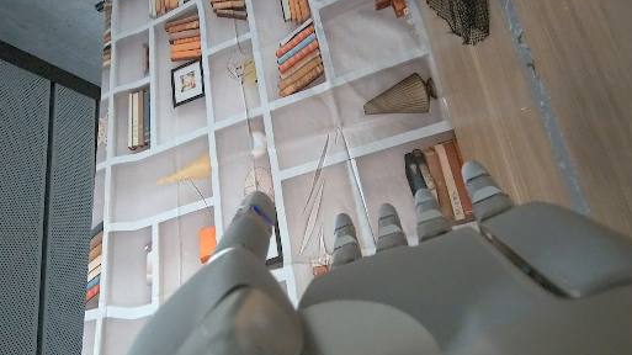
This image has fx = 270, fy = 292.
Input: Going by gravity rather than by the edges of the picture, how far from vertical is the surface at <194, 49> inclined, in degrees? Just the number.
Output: 2
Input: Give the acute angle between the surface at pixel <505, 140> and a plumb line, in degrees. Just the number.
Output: 90
